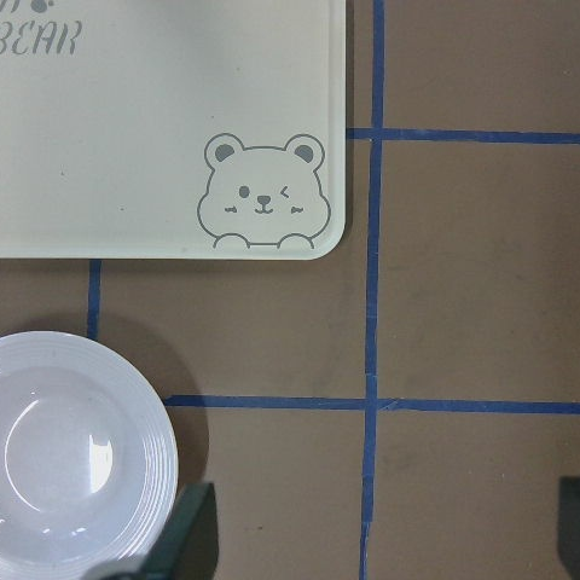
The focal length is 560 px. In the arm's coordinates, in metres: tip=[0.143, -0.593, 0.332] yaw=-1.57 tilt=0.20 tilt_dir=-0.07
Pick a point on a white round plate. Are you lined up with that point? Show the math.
White round plate: at (67, 459)
Spot straight below the gripper: (353, 388)
Error right in the image ≈ -0.250 m
Error up in the image ≈ -0.055 m
Image right, in the arm's axes = (cos(yaw), sin(yaw)) = (cos(-1.57), sin(-1.57)) = (0.001, -1.000)
Image up, in the arm's axes = (-sin(yaw), cos(yaw)) = (1.000, 0.001)
Move = error right · image right + error up · image up = -0.250 · (0.001, -1.000) + (-0.055) · (1.000, 0.001) = (-0.055, 0.250) m
Goal = tip + move = (0.143, -0.593) + (-0.055, 0.250) = (0.088, -0.343) m
Length of the move = √((-0.055)² + 0.250²) = 0.256 m
Lined up (within 0.02 m)? 0.256 ≥ 0.02, so no
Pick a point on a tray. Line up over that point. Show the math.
Tray: at (126, 127)
Spot straight below the gripper: (353, 388)
Error right in the image ≈ -0.196 m
Error up in the image ≈ 0.235 m
Image right, in the arm's axes = (cos(yaw), sin(yaw)) = (cos(-1.57), sin(-1.57)) = (0.001, -1.000)
Image up, in the arm's axes = (-sin(yaw), cos(yaw)) = (1.000, 0.001)
Move = error right · image right + error up · image up = -0.196 · (0.001, -1.000) + 0.235 · (1.000, 0.001) = (0.235, 0.196) m
Goal = tip + move = (0.143, -0.593) + (0.235, 0.196) = (0.378, -0.397) m
Length of the move = √(0.235² + 0.196²) = 0.306 m
Lined up to begin with (within 0.02 m)? 0.306 ≥ 0.02, so no
